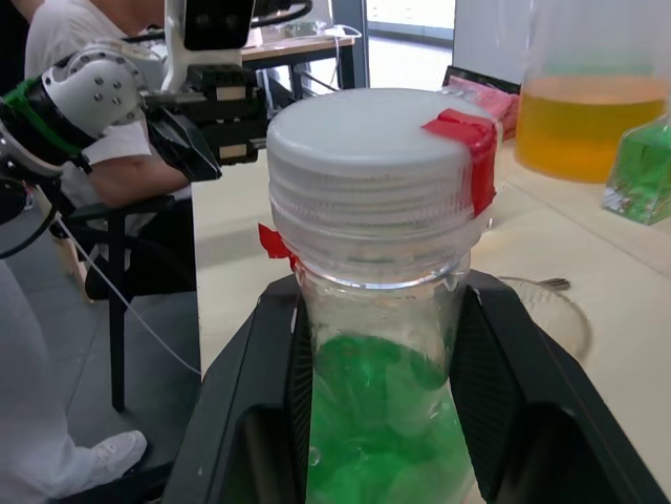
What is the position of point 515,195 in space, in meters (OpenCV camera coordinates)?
(0.221, -0.064, 0.498)

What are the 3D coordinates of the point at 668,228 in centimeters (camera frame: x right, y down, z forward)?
(34.0, -2.0, 41.2)

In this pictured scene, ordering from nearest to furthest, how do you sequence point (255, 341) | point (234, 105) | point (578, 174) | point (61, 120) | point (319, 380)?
point (255, 341) → point (319, 380) → point (234, 105) → point (61, 120) → point (578, 174)

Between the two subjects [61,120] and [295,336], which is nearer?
[295,336]

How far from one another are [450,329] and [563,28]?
519 mm

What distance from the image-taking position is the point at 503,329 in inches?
2.66

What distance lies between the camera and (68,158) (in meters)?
0.343

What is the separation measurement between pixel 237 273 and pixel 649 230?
0.418 meters

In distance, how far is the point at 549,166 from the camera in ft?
1.711

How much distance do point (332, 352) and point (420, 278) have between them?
0.025 meters

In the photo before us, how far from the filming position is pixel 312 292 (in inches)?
2.98

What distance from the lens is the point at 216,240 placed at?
1.510ft

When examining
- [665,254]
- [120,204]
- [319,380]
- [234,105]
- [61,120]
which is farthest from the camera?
[120,204]

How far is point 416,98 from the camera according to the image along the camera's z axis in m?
0.082

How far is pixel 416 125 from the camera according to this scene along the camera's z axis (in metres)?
0.068

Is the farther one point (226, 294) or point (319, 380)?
point (226, 294)

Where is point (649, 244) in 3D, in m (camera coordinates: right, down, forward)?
(0.305, -0.004, 0.392)

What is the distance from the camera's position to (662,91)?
1.523 ft

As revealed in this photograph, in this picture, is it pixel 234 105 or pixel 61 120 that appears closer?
pixel 234 105

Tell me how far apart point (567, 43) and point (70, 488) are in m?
1.152

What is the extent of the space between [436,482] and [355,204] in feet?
0.254

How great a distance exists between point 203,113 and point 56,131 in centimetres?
15.7

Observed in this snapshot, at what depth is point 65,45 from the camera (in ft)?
2.355
